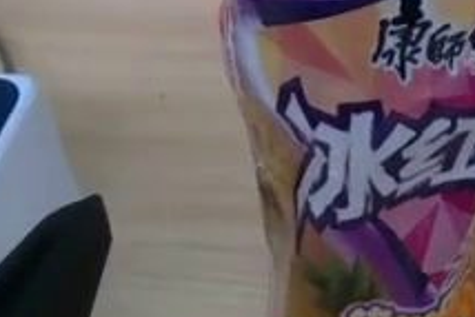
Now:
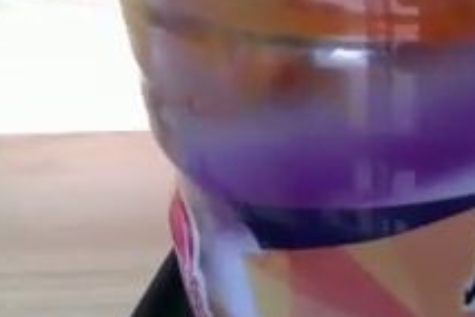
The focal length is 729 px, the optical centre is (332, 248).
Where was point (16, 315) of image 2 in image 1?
[119, 82]
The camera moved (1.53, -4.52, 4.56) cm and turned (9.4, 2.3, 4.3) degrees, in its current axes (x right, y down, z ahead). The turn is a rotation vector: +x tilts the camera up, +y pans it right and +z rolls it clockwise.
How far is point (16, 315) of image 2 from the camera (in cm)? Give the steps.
Match in image 1: (119, 82)
Lens distortion: small
With the camera's turn undone = (119, 82) rotated by (-9.4, -2.3, -4.3) degrees = (84, 220)
Shift in y = 220 - 315 = -95 px
Pixels from centre = 220 - 248 = -28 px
Depth = (focal length · move down - pixels from centre · move ahead) / shift = (729 · (-4.52) - (-28) · 4.56) / (-95) = (-3295.08 - (-127.68)) / (-95) = -3167.4 / (-95) = 33.3 cm
